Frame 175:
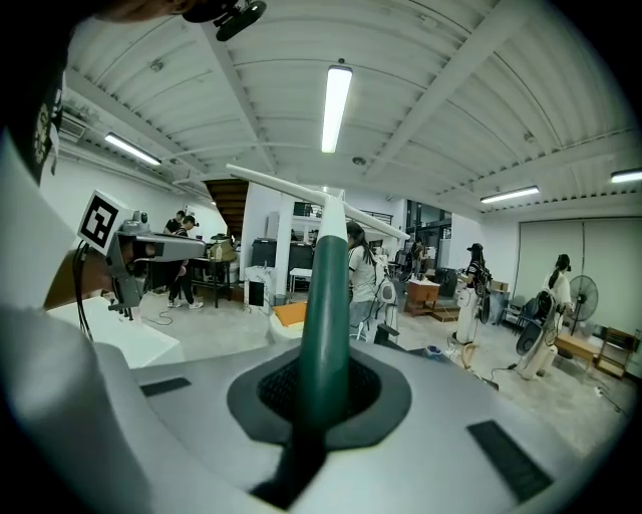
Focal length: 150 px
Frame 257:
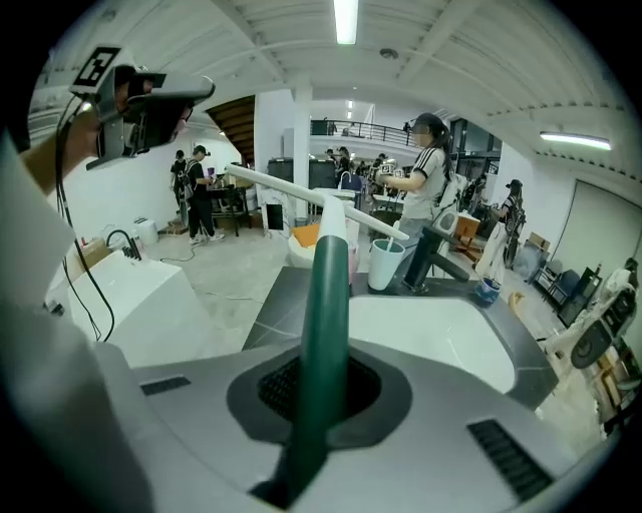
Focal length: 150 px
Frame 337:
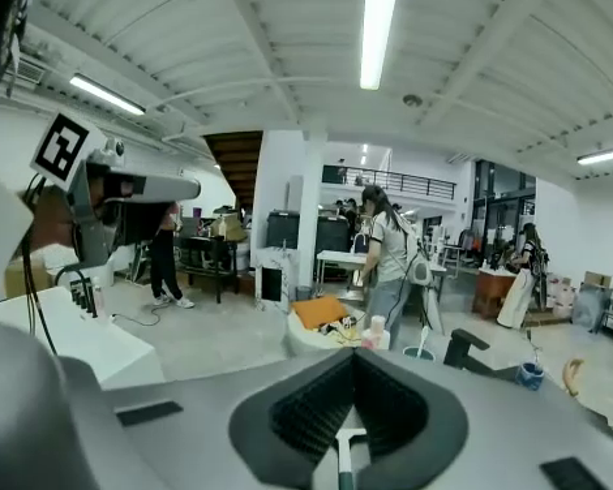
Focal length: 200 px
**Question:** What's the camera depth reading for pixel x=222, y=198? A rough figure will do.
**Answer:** 5.6 m

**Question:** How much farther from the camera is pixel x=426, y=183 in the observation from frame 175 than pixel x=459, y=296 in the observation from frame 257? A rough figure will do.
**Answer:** 2.3 m

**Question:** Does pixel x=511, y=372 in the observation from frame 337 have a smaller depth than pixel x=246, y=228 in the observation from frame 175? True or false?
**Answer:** true

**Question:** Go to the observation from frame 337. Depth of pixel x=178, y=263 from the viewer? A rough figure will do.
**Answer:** 3.3 m

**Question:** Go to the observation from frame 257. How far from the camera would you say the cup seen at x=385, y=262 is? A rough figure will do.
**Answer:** 0.3 m

